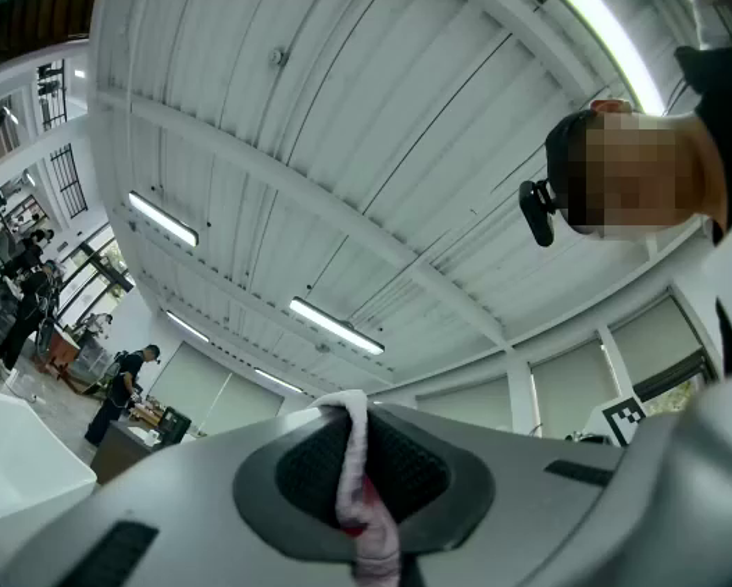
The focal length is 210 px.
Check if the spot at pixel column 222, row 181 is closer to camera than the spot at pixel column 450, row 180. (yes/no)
no

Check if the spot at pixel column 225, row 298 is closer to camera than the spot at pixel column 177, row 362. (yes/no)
yes

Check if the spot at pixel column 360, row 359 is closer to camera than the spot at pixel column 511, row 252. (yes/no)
no

